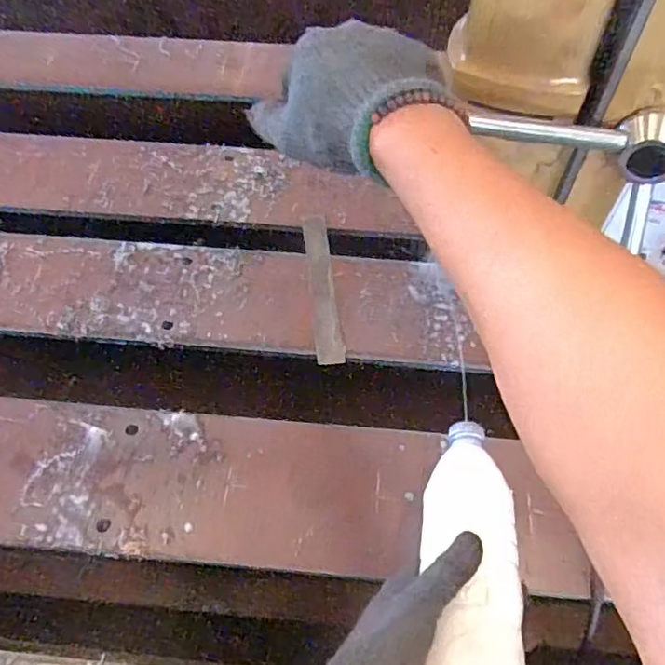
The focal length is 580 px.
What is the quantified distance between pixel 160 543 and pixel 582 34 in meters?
0.55

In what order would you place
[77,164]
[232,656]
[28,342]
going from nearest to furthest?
1. [232,656]
2. [28,342]
3. [77,164]

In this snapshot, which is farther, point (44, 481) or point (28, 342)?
point (28, 342)

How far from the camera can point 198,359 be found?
65.8 cm

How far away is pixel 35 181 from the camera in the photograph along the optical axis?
2.682 feet

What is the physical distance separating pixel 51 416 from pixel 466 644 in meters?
0.47

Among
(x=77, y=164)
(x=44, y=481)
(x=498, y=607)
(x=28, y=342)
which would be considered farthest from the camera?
(x=77, y=164)

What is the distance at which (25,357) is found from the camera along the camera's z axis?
0.66 meters

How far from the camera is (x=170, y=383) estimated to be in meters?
0.64

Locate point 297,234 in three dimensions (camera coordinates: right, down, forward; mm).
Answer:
(-46, -130, 767)

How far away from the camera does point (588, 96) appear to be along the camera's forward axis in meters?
0.43

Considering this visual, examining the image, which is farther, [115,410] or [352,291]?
[352,291]

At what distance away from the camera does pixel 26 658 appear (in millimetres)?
505

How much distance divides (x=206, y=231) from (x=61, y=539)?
0.41m

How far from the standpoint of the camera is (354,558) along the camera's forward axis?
0.55m

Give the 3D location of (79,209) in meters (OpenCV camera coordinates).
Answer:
(-0.342, -0.167, 0.783)

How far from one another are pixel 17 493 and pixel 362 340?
15.51 inches

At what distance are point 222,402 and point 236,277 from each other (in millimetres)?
171

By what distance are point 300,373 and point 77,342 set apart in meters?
0.26

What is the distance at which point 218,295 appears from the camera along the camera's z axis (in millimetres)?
708

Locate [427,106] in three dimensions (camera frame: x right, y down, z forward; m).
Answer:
(0.049, -0.117, 0.300)

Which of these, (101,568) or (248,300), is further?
(248,300)

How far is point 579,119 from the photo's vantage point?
0.45 metres
